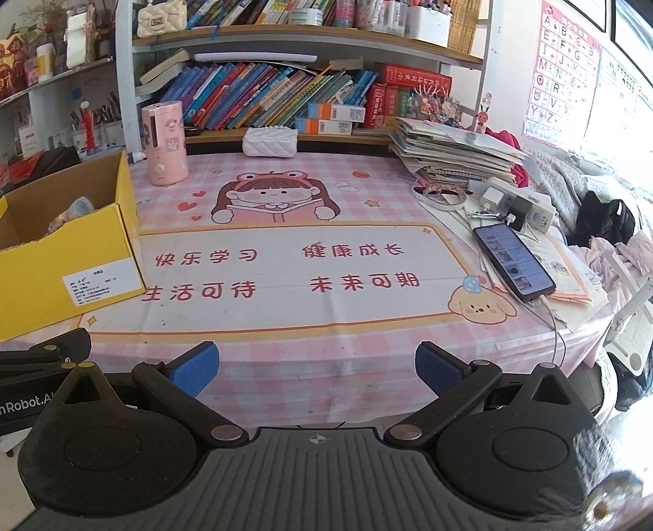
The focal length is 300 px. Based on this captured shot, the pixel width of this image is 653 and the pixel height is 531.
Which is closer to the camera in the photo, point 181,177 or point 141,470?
point 141,470

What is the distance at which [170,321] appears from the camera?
29.1cm

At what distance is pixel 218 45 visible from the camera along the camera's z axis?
62.4 cm

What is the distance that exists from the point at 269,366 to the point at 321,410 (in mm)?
107

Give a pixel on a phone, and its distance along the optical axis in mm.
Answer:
[512, 259], 392 mm

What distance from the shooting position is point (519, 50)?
29.85 inches

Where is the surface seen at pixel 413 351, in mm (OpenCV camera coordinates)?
(97, 80, 286)

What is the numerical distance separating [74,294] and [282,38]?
75.5 cm

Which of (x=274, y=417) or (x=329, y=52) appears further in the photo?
(x=329, y=52)

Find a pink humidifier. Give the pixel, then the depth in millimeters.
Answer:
(163, 141), 490 millimeters

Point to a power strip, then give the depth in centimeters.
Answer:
(539,216), 48.0 centimeters

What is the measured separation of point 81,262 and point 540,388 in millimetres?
363

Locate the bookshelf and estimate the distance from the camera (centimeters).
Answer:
[286, 94], 71.2 centimeters

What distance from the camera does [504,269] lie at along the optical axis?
1.255 ft

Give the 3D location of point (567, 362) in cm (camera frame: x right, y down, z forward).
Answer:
(39.8, 14.3, 34.2)

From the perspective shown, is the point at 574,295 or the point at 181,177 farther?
the point at 181,177

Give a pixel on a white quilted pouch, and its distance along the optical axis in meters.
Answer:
(269, 141), 0.641 meters

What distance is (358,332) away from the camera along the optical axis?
302mm

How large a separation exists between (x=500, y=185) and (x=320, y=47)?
0.615 meters

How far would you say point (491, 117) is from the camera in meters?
0.961

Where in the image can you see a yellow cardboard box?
(69,262)

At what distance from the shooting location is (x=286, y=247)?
40.5cm

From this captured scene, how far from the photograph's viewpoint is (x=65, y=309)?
263mm
